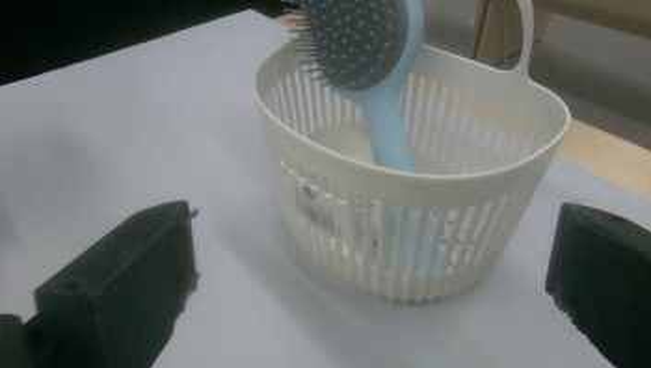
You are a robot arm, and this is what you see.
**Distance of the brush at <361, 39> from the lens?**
About 21.4 centimetres from the camera.

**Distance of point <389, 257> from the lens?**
About 19.9 centimetres from the camera.

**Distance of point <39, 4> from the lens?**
About 55.3 centimetres from the camera.

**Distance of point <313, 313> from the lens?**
About 22.7 centimetres from the camera.

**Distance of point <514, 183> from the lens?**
About 16.6 centimetres from the camera.

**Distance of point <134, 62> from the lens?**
About 46.5 centimetres from the camera.

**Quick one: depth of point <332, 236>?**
About 21.1 centimetres from the camera.

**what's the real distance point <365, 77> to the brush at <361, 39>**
I'd say 2.0 centimetres.

